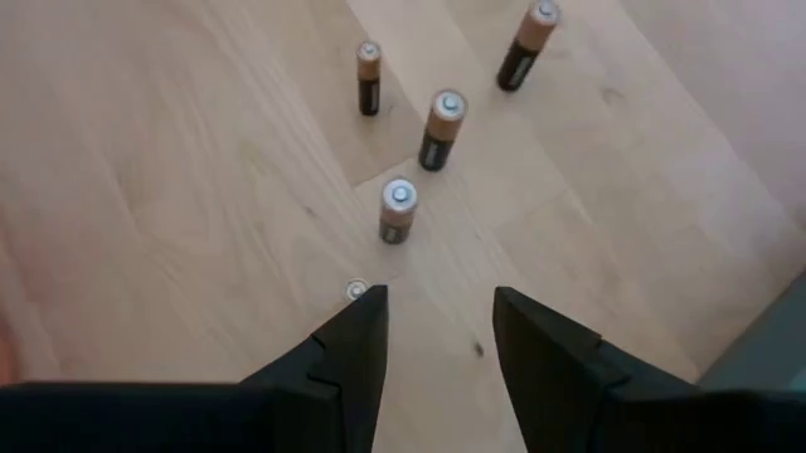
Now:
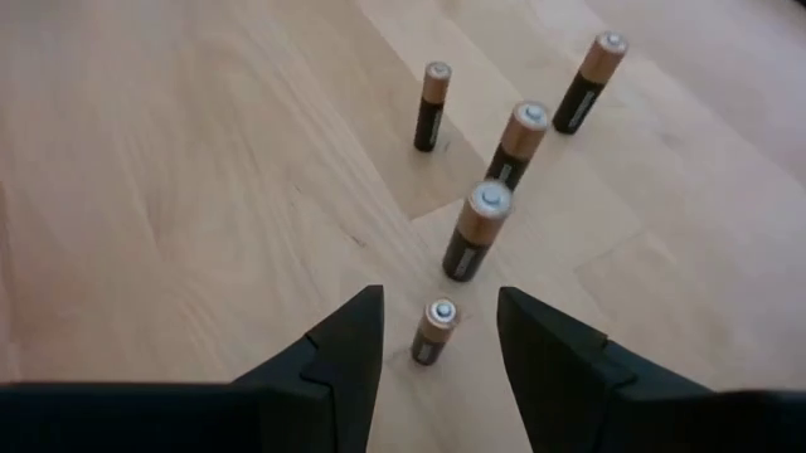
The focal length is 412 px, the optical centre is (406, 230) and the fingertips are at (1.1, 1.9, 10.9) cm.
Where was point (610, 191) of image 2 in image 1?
[540, 151]
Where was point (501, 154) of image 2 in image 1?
[428, 137]
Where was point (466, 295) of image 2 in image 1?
[398, 255]
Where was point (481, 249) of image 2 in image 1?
[404, 227]
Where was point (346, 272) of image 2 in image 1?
[297, 239]
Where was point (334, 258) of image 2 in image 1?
[287, 228]
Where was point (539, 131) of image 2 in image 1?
[457, 120]
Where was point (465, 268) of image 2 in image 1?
[393, 238]
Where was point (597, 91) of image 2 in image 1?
[533, 56]
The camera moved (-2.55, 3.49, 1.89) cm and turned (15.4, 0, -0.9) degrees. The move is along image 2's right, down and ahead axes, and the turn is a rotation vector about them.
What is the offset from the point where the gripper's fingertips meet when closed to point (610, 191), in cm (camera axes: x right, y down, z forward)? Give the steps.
Same point in image 1: (540, 151)
Lens distortion: small
Without the rotation = (540, 151) rotated by (-15.4, 0, 0.9) degrees = (538, 265)
Disparity in y = 265 - 191 = 74 px
Pixels from centre = 265 - 230 = 35 px
Depth = (focal length · move down - pixels from centre · move ahead) / disparity = (412 · 3.49 - 35 · 1.89) / 74 = (1437.88 - 66.15) / 74 = 1371.73 / 74 = 18.5 cm
Right of the camera = (x - centre x) · depth / focal length = (610 - 406) · 18.5 / 412 = 9.2 cm
Down from the camera = (y - centre y) · depth / focal length = (191 - 230) · 18.5 / 412 = -1.8 cm
From the fingertips = (right, down, depth) - fingertips = (9.2, -1.8, 18.5) - (1.1, 1.9, 10.9) = (8.1, -3.7, 7.6) cm
Between the fingers? no
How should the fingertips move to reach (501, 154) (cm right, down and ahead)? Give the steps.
Same point in image 1: (428, 137)
Lens distortion: small
Without the rotation = (428, 137) rotated by (-15.4, 0, 0.9) degrees = (428, 250)
Disparity in y = 250 - 154 = 96 px
Pixels from centre = 250 - 230 = 20 px
Depth = (focal length · move down - pixels from centre · move ahead) / disparity = (412 · 3.49 - 20 · 1.89) / 96 = (1437.88 - 37.8) / 96 = 1400.08 / 96 = 14.6 cm
Right of the camera = (x - centre x) · depth / focal length = (501 - 406) · 14.6 / 412 = 3.4 cm
Down from the camera = (y - centre y) · depth / focal length = (154 - 230) · 14.6 / 412 = -2.7 cm
From the fingertips = (right, down, depth) - fingertips = (3.4, -2.7, 14.6) - (1.1, 1.9, 10.9) = (2.3, -4.6, 3.7) cm
Between the fingers? no
